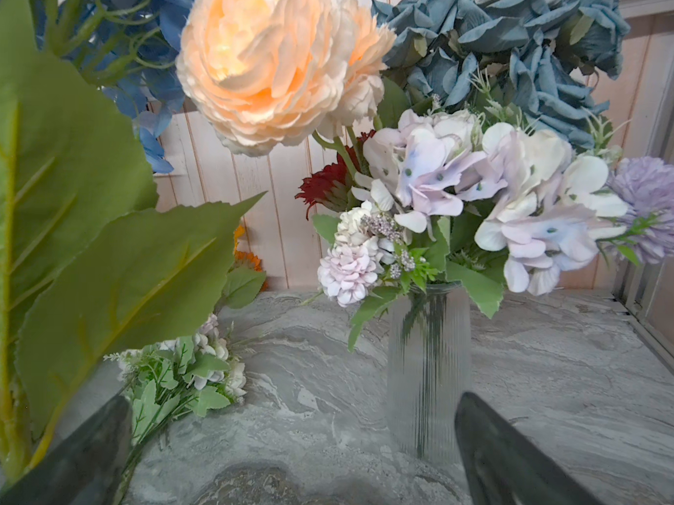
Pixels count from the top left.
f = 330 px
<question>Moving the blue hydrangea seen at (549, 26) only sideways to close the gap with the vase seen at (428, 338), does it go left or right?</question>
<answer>left</answer>
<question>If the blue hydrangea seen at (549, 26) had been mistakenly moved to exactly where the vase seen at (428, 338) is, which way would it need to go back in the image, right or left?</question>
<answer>right</answer>
